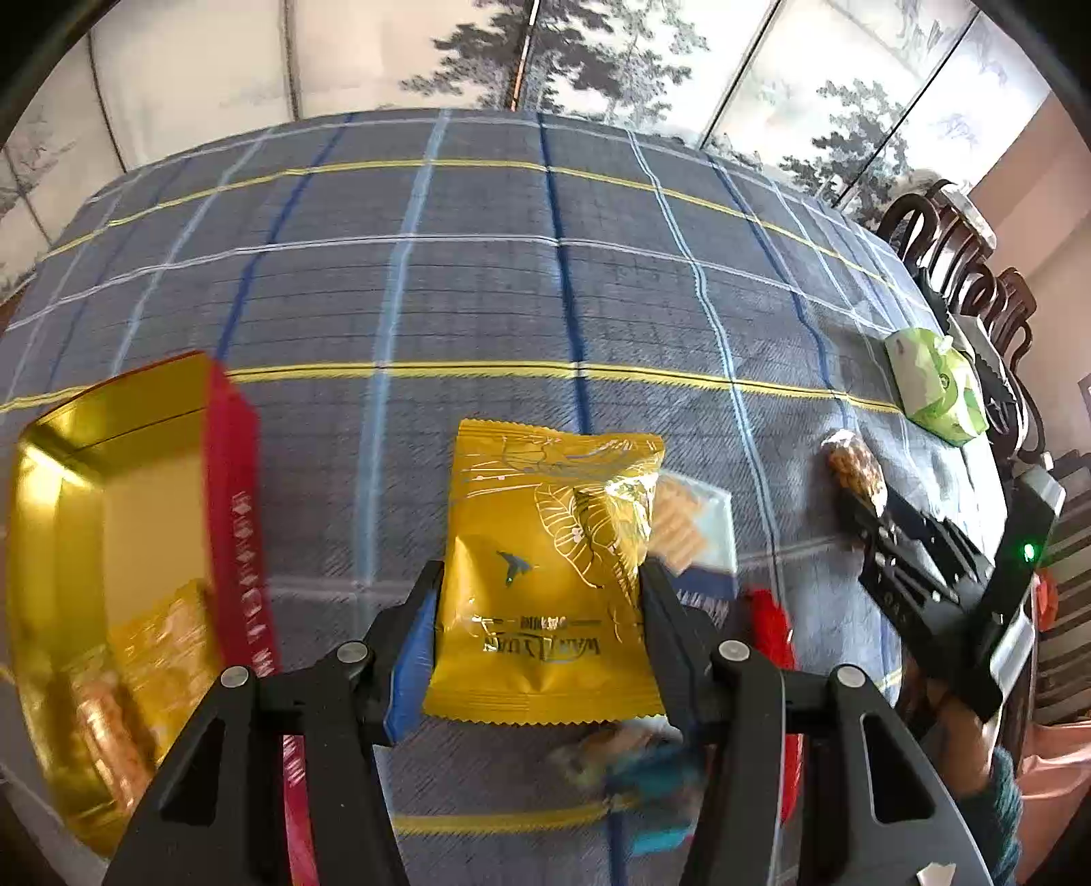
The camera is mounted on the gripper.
**Give me the width of the yellow packet located at [539, 632], please. Answer in meters. Answer in JSON.**
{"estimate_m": 0.051}

**Find the depth of the yellow packet located at [539, 632]. Answer in meters. Answer in JSON.**
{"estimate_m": 0.102}

